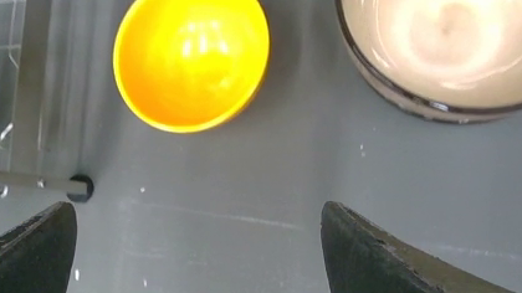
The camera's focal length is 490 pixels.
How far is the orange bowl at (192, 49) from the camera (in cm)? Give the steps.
True size ≈ 11.0 cm
Opposite edges: (113, 51), (269, 51)
Apparent size = 269 - 113 = 156 px
Distance from the camera = focal length × true size / apparent size = 490 × 11.0 / 156 = 34.6 cm
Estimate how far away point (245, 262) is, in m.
0.35
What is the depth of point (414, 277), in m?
0.09
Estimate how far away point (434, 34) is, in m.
0.28
